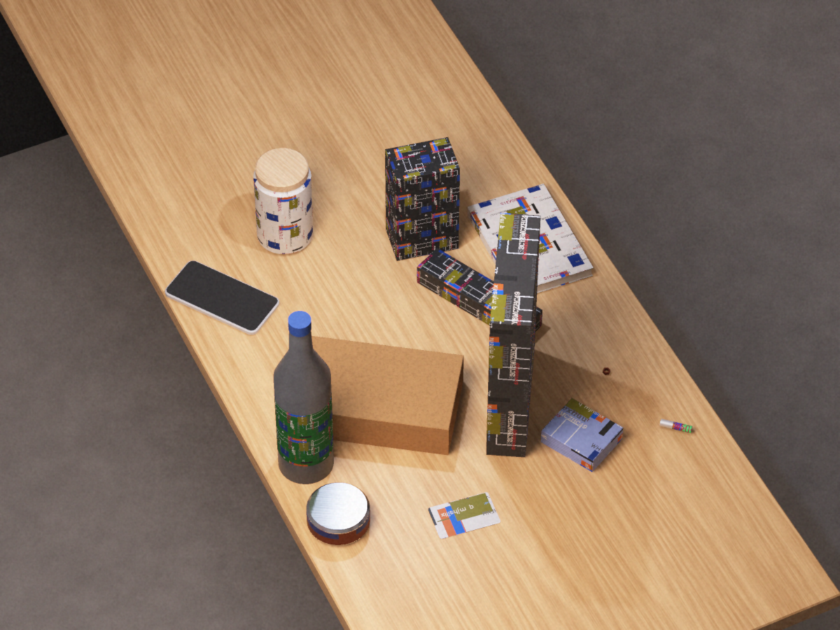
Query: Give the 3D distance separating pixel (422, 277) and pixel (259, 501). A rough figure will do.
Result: 3 feet
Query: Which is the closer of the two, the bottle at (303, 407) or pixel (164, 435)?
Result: the bottle at (303, 407)
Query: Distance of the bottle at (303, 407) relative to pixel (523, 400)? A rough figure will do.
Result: 1 foot
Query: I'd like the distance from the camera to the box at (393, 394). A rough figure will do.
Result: 13 feet
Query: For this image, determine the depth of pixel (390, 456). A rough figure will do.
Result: 14 feet
